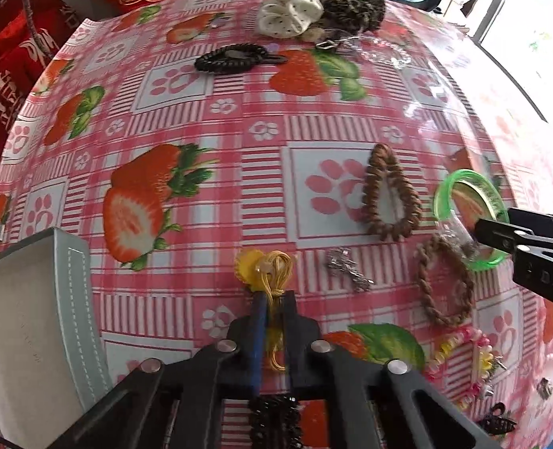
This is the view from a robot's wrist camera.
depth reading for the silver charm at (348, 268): 5.3 in
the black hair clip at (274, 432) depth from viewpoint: 3.8 in
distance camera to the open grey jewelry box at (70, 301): 3.9 in
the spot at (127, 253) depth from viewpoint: 5.3 in
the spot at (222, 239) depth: 5.4 in
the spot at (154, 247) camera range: 5.3 in
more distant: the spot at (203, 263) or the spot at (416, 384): the spot at (203, 263)
